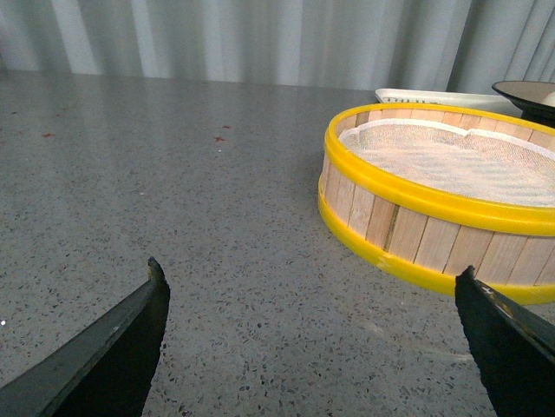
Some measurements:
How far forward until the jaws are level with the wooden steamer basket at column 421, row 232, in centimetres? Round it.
10 centimetres from the fingertips.
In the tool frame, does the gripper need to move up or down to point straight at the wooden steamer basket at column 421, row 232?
Go down.
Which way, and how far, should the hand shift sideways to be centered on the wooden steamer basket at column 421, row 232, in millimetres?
That's 78 millimetres to the right.
